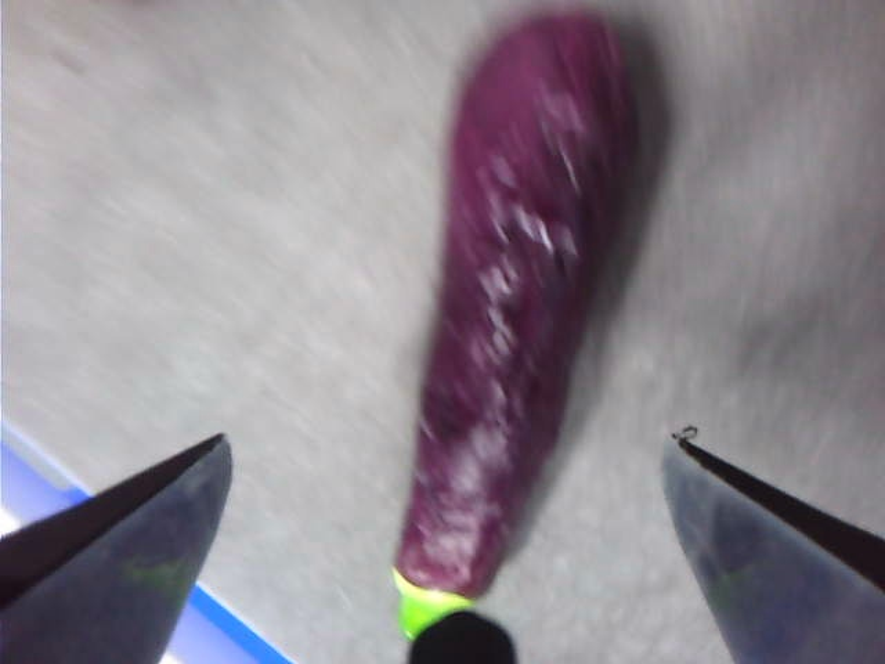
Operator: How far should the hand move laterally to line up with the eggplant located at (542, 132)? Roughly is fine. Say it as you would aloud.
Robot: right: two centimetres
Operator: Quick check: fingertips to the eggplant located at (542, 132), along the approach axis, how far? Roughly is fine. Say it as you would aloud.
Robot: three centimetres
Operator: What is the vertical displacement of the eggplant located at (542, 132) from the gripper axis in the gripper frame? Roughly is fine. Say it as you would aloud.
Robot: up: six centimetres
